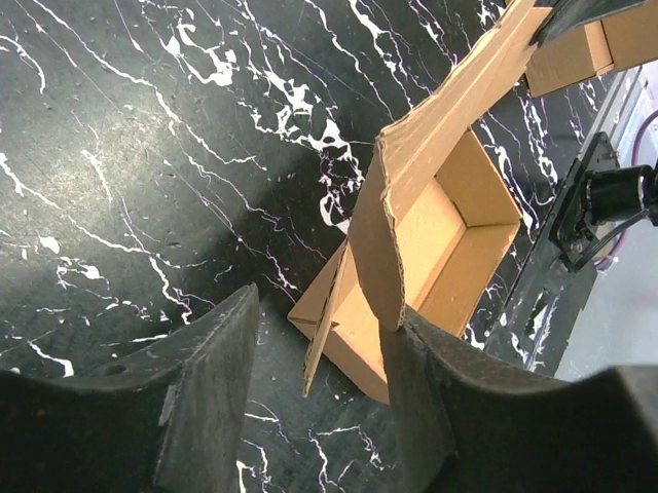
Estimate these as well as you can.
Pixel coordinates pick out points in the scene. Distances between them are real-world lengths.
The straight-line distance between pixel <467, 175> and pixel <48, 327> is 0.29 m.
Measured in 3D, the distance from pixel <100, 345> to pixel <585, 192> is 0.52 m.
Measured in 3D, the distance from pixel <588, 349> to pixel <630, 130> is 0.34 m.
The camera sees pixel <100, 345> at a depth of 0.20 m.
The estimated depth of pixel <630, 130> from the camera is 0.59 m.
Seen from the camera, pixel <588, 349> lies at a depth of 0.49 m.
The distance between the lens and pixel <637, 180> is 0.43 m.
